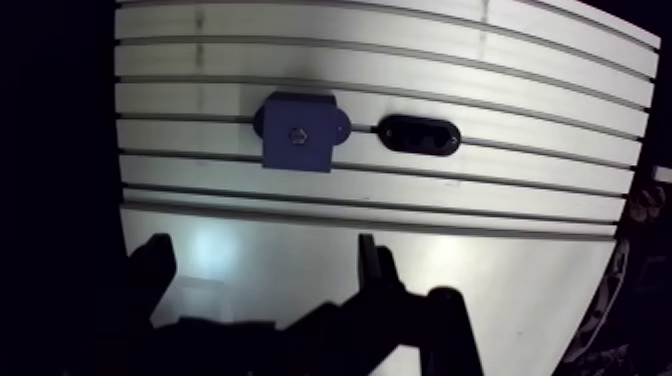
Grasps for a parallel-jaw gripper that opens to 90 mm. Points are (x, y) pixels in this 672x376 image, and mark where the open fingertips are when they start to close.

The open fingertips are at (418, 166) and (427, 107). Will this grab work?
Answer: Yes

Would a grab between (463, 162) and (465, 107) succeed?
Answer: No

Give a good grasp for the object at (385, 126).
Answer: [[416, 160], [423, 113]]

